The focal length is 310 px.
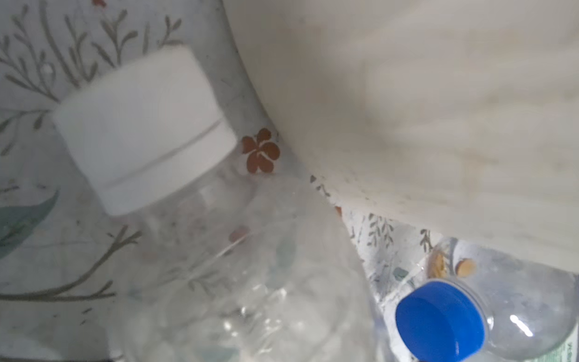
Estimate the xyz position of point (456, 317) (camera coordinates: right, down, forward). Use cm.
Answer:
(6.6, 5.1, 12.8)

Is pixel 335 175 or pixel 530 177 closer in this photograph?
pixel 530 177

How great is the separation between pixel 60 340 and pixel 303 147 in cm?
9.6

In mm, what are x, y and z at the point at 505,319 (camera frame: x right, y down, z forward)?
(94, 57, 143)

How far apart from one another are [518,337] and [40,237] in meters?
0.186

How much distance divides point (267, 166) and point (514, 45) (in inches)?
3.30

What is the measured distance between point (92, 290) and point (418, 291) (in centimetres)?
12.8

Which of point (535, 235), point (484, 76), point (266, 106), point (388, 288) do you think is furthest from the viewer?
point (388, 288)

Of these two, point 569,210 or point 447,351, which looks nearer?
point 569,210

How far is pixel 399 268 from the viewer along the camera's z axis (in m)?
0.172

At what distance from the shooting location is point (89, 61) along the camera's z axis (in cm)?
8.6

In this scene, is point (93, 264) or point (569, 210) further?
point (93, 264)

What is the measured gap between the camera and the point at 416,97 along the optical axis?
2.57 inches

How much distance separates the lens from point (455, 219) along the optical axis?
0.091 metres

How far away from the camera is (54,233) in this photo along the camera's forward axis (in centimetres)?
8.2

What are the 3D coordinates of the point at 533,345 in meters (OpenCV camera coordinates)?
(0.106, 0.068, 0.142)

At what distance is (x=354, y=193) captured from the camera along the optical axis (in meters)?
0.120

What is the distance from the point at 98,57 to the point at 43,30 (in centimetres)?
1.3

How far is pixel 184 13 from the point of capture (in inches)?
3.95

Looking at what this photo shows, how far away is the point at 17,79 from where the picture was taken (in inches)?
3.02

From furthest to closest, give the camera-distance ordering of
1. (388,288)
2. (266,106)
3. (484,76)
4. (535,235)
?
(388,288)
(266,106)
(535,235)
(484,76)

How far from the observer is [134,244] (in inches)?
3.72

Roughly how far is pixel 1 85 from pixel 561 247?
136 millimetres
